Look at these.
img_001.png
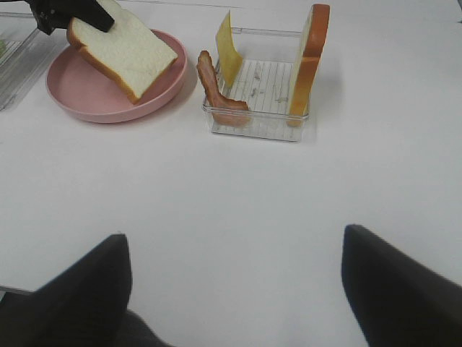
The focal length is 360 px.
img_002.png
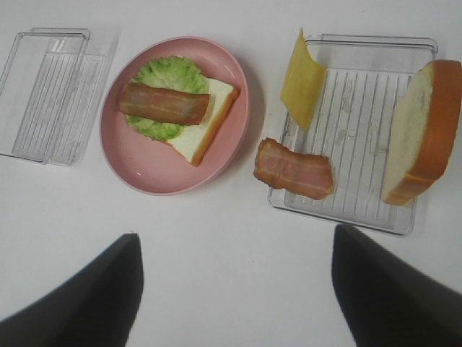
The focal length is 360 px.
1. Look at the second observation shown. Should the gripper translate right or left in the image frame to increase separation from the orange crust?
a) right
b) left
b
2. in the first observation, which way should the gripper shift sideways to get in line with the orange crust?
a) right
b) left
b
